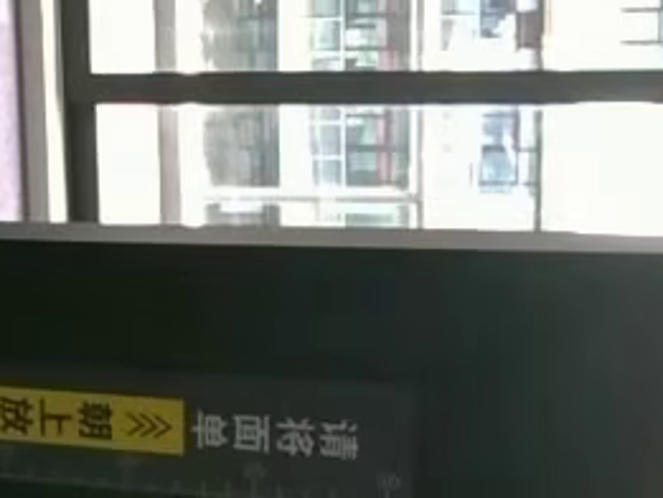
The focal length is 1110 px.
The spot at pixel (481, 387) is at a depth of 40.9 cm.
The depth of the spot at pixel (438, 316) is 40.5 cm.
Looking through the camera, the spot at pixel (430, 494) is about 41.9 cm away.
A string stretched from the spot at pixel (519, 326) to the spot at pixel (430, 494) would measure 7.0 cm.
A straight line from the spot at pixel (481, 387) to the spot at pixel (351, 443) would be 5.1 cm long.
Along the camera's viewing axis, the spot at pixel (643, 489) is 41.2 cm out.
